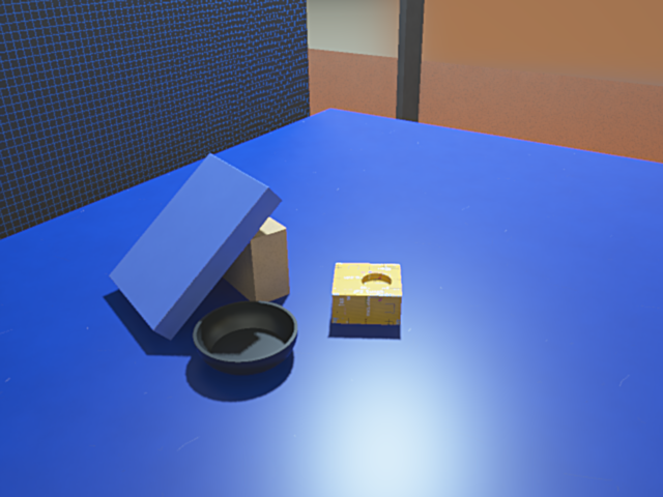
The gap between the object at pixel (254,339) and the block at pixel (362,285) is 40 mm.
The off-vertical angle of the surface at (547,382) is 90 degrees.
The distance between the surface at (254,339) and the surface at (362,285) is 111 mm.
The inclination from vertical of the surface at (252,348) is 90 degrees.
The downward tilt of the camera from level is 28 degrees.
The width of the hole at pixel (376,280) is 30 mm.
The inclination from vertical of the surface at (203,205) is 51 degrees.
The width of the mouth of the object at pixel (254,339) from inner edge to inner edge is 84 mm.
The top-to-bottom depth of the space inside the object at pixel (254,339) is 22 mm.
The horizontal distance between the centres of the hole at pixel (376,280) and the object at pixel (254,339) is 134 mm.
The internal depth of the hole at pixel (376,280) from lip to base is 6 mm.
